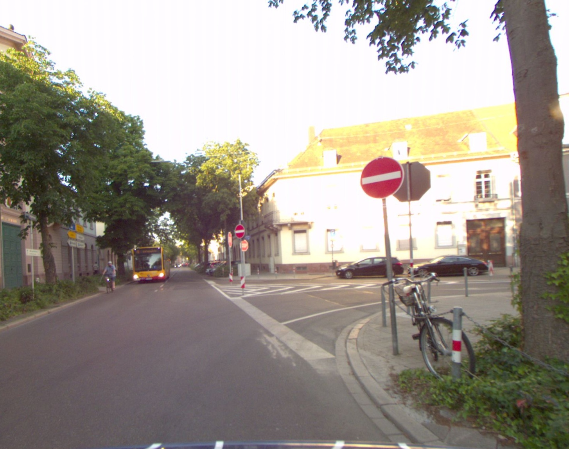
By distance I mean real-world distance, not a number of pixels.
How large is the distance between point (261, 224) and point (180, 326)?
3008cm

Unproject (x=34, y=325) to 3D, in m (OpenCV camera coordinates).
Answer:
(-7.47, 2.98, 9.27)

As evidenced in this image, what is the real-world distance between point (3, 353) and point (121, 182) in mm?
24470

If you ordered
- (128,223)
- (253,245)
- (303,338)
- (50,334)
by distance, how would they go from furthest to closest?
(253,245) → (128,223) → (50,334) → (303,338)

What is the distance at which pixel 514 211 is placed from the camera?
96.3 ft

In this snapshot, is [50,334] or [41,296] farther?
[41,296]

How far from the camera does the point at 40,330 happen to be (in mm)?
8503

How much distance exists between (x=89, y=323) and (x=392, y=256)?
2487 centimetres

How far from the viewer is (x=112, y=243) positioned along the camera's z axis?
101 ft

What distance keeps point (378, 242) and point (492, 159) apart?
969 centimetres

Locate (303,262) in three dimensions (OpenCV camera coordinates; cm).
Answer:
(140, 325, 3063)

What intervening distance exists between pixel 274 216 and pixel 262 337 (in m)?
26.4

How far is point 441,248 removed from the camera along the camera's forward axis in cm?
2969

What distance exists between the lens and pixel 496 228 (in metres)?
29.7

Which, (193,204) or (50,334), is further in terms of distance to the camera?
(193,204)

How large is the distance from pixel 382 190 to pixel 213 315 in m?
6.54

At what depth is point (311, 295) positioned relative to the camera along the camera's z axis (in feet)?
49.0

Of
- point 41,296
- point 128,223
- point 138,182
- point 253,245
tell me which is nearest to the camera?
point 41,296

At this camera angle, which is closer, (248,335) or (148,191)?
(248,335)

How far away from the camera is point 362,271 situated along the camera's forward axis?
84.0 ft

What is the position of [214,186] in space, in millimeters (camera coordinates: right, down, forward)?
(-7179, -3826, 35445)

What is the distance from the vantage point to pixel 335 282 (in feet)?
74.8

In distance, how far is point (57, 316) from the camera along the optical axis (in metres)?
11.1
